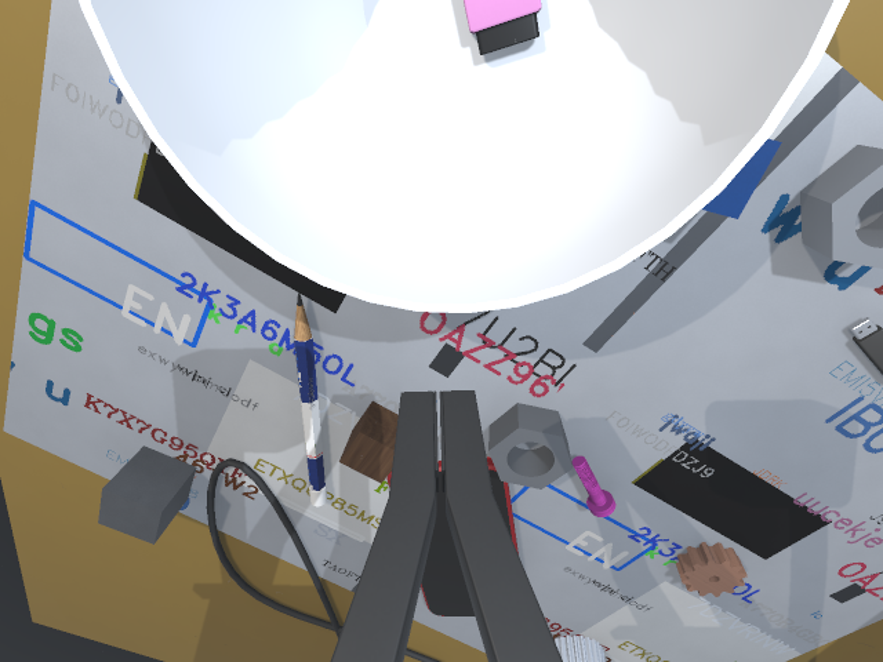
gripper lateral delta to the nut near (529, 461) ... 5.0 cm right
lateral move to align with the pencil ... 6.9 cm left
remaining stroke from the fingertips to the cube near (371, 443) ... 4.2 cm
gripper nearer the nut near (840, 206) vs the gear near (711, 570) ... the nut
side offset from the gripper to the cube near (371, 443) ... 3.4 cm left
